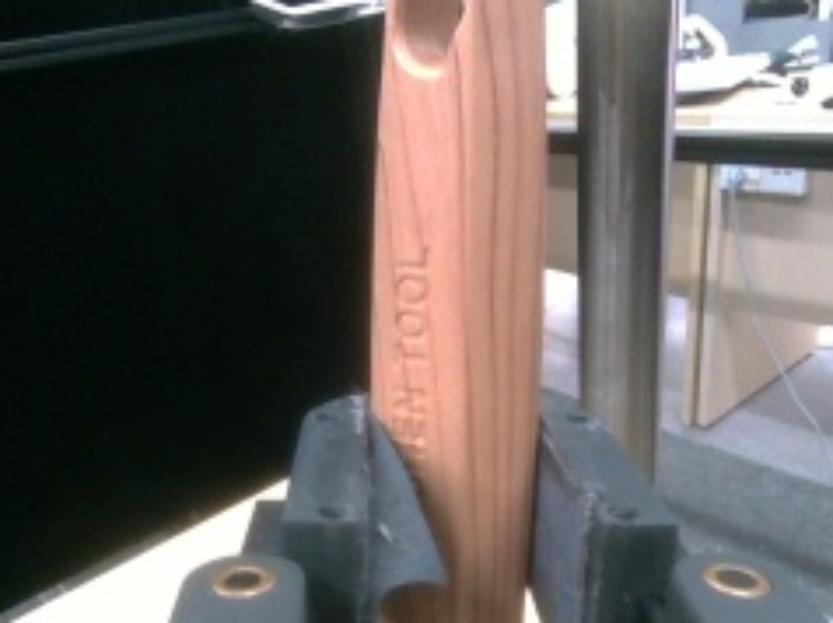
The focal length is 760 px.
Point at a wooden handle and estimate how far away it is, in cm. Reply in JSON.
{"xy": [460, 180], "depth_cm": 8.3}
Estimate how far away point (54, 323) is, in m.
1.01
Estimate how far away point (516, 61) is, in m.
0.08
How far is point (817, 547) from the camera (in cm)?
172.5
